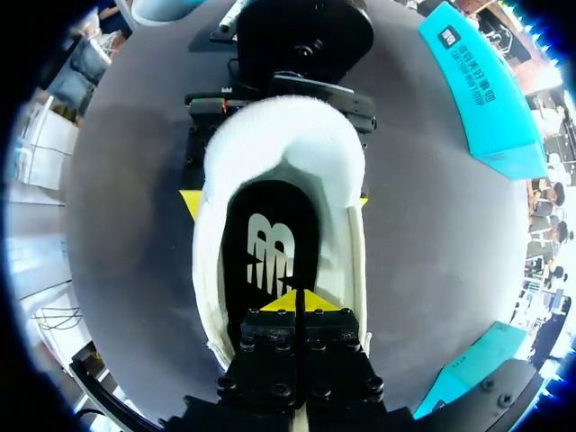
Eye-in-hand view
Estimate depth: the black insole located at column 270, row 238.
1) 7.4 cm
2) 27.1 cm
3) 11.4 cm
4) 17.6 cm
3) 11.4 cm
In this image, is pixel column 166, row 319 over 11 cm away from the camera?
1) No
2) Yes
2) Yes
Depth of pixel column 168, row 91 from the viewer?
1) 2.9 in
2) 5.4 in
2) 5.4 in
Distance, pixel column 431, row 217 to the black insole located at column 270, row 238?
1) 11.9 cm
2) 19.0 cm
2) 19.0 cm
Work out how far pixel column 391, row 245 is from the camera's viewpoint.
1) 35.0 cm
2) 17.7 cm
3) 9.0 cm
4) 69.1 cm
2) 17.7 cm
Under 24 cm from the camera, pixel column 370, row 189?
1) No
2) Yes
2) Yes
